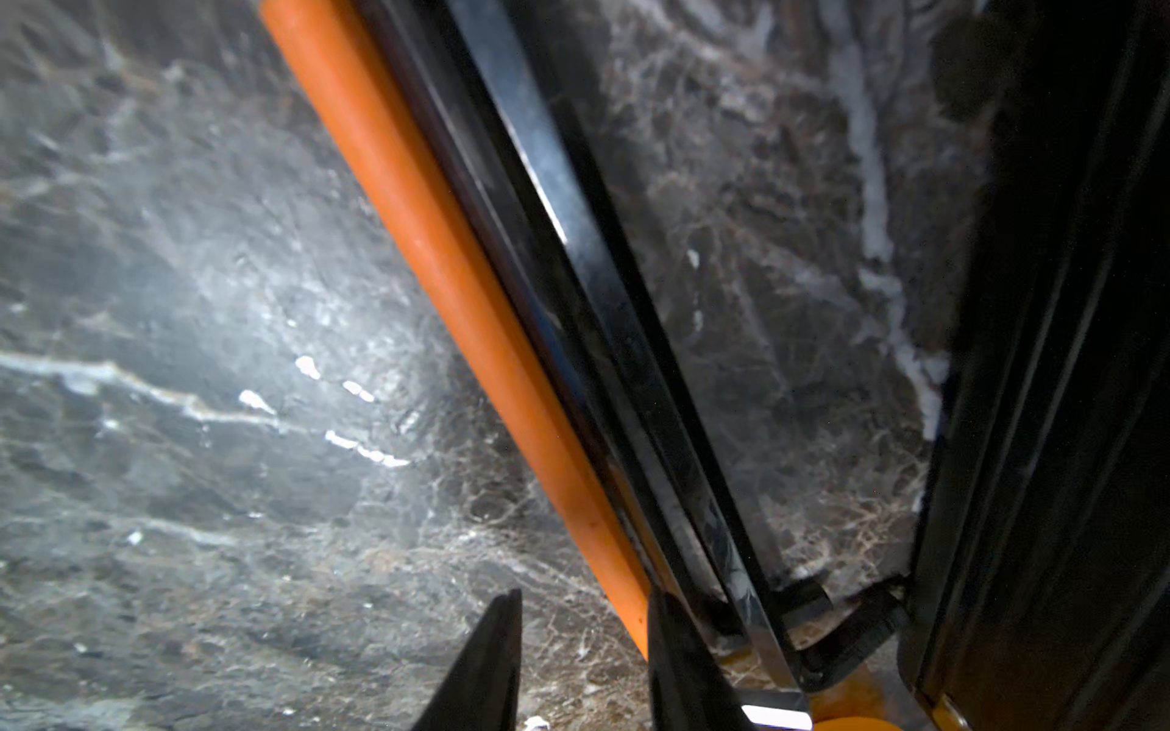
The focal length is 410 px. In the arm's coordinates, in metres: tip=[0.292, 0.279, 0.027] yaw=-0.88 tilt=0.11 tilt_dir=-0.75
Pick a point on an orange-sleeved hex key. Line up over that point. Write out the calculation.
Orange-sleeved hex key: pixel (443, 253)
Going straight down, the gripper lands at: (576, 557)
Error right in the image ~ -0.022 m
Error up in the image ~ 0.075 m
Image right, in the arm's axes = (cos(yaw), sin(yaw)) = (cos(-0.88), sin(-0.88)) = (0.637, -0.771)
Image up, in the arm's axes = (-sin(yaw), cos(yaw)) = (0.771, 0.637)
Move = error right * image right + error up * image up = -0.022 * (0.637, -0.771) + 0.075 * (0.771, 0.637) = (0.044, 0.065) m
New position = tip + move = (0.292, 0.279) + (0.044, 0.065) = (0.336, 0.344) m
Distance to move = sqrt(0.044**2 + 0.065**2) = 0.078 m
Already lined up (within 0.02 m)? 0.078 >= 0.02, so no
